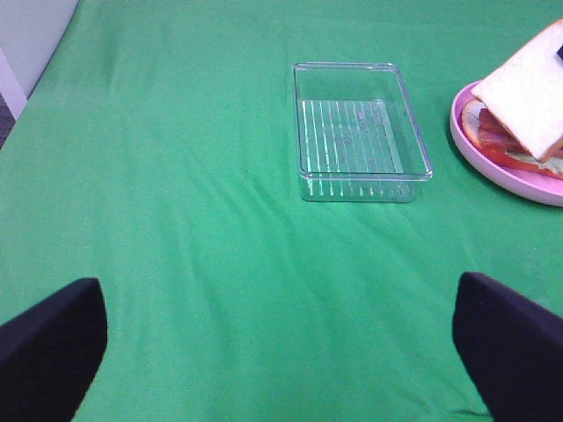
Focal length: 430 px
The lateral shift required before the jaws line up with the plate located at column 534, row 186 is 10.6 inches to the right.
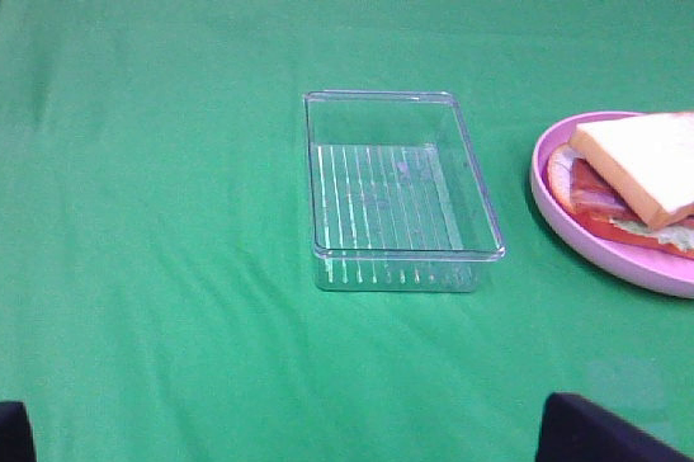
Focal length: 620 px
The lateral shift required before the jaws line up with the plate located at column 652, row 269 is 10.6 inches to the right.
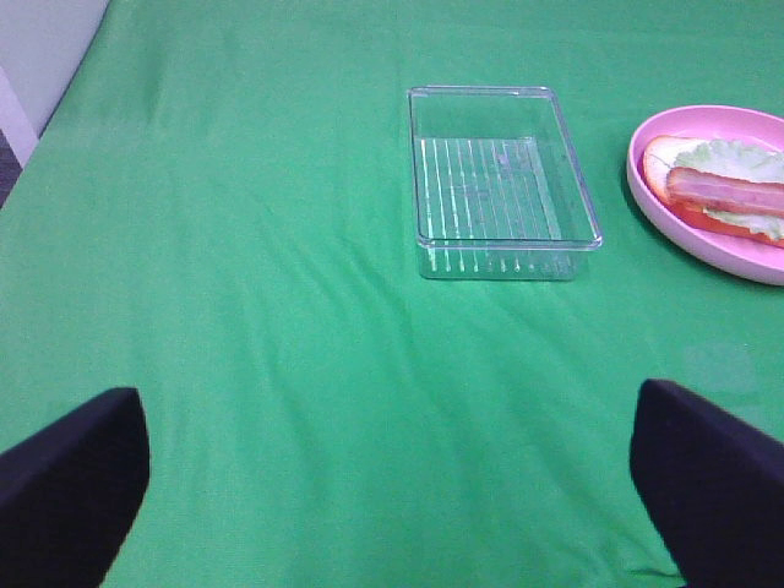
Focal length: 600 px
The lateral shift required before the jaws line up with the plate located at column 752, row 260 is 10.8 inches to the right.
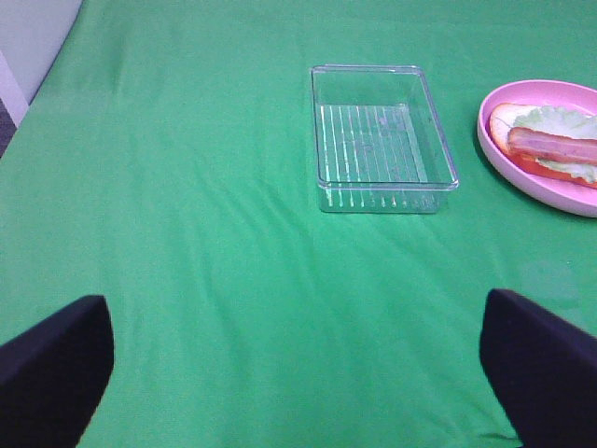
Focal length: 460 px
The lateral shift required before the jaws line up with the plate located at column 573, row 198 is 10.8 inches to the right.
